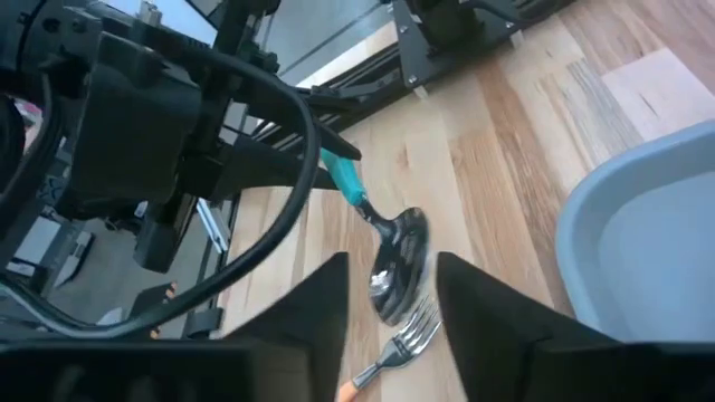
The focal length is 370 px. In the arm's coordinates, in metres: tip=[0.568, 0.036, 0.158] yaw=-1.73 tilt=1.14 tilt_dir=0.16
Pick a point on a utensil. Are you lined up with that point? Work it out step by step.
Utensil: pixel (406, 345)
Where the gripper would land, going straight down: (530, 378)
Error right in the image ≈ -0.081 m
Error up in the image ≈ 0.034 m
Image right, in the arm's axes = (cos(yaw), sin(yaw)) = (cos(-1.73), sin(-1.73)) = (-0.159, -0.987)
Image up, in the arm's axes = (-sin(yaw), cos(yaw)) = (0.987, -0.159)
Move = error right * image right + error up * image up = -0.081 * (-0.159, -0.987) + 0.034 * (0.987, -0.159) = (0.046, 0.075) m
New position = tip + move = (0.568, 0.036) + (0.046, 0.075) = (0.614, 0.111) m
Distance to move = sqrt(0.046^2 + 0.075^2) = 0.088 m
Lined up (within 0.02 m)? 0.088 >= 0.02, so no
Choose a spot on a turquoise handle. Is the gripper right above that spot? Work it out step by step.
Turquoise handle: pixel (341, 168)
Where the gripper would land, going straight down: (530, 378)
Error right in the image ≈ -0.046 m
Error up in the image ≈ 0.089 m
Image right, in the arm's axes = (cos(yaw), sin(yaw)) = (cos(-1.73), sin(-1.73)) = (-0.159, -0.987)
Image up, in the arm's axes = (-sin(yaw), cos(yaw)) = (0.987, -0.159)
Move = error right * image right + error up * image up = -0.046 * (-0.159, -0.987) + 0.089 * (0.987, -0.159) = (0.095, 0.031) m
New position = tip + move = (0.568, 0.036) + (0.095, 0.031) = (0.663, 0.067) m
Distance to move = sqrt(0.095^2 + 0.031^2) = 0.100 m
Lined up (within 0.02 m)? 0.100 >= 0.02, so no
